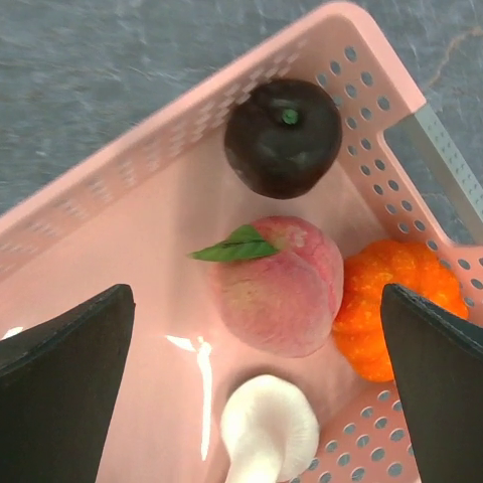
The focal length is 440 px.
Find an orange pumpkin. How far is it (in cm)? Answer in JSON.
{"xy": [392, 262], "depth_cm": 23.9}
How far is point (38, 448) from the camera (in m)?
0.086
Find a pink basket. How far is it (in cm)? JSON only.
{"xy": [152, 198], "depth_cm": 25.4}
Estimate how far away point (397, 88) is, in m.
0.208
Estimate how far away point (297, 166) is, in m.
0.217
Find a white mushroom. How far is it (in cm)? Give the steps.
Pixel: (271, 427)
Edge pixels: (220, 429), (319, 429)
Span in pixels = 319 − 220 = 99 px
Actual span ≈ 5.9 cm
Depth = focal length × actual span / span in pixels = 440 × 5.9 / 99 = 26.2 cm
